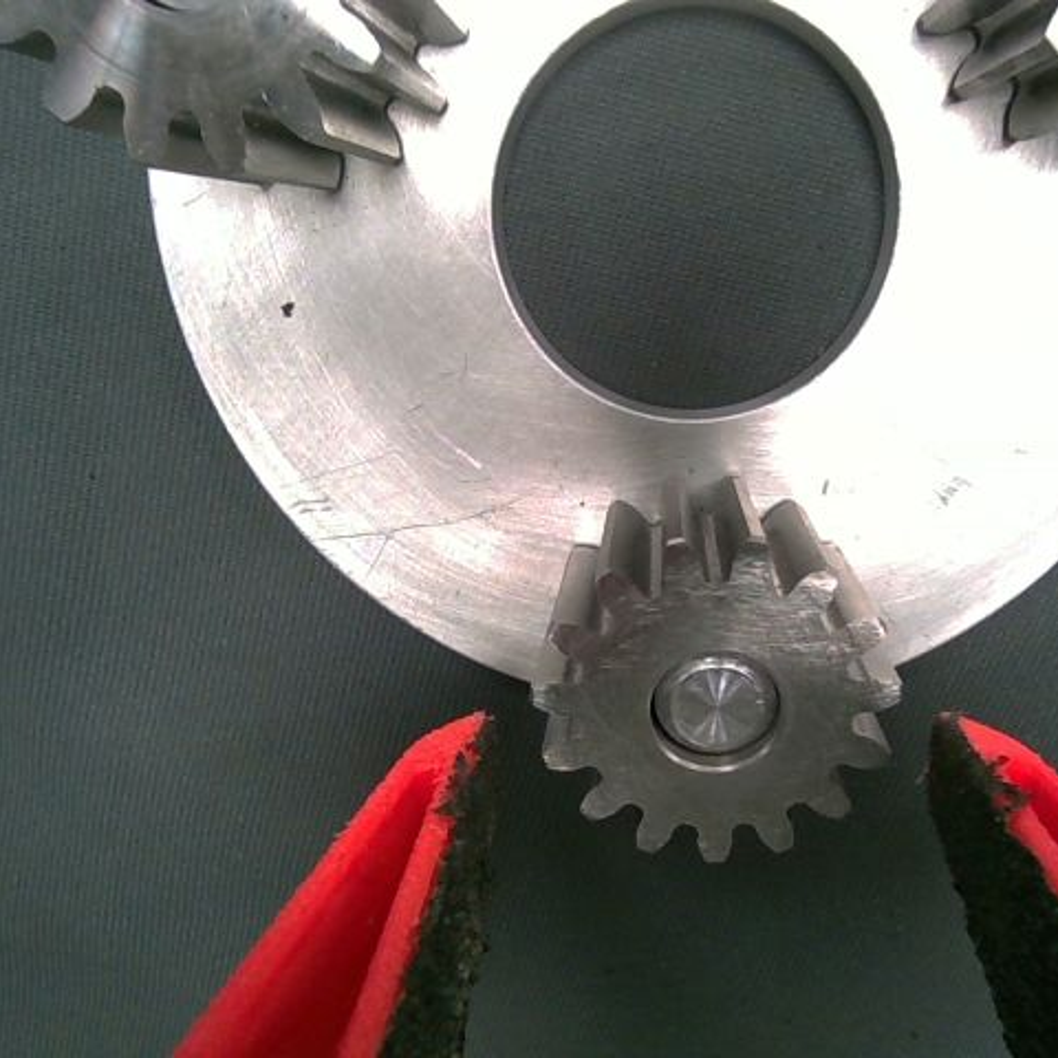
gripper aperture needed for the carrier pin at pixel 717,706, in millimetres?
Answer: roughly 14 millimetres
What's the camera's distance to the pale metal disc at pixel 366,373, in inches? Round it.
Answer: The pale metal disc at pixel 366,373 sits about 5 inches away.
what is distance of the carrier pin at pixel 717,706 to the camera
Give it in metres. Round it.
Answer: Looks like 0.10 metres.
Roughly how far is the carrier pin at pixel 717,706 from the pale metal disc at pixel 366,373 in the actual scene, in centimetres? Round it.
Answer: Looks like 6 centimetres.
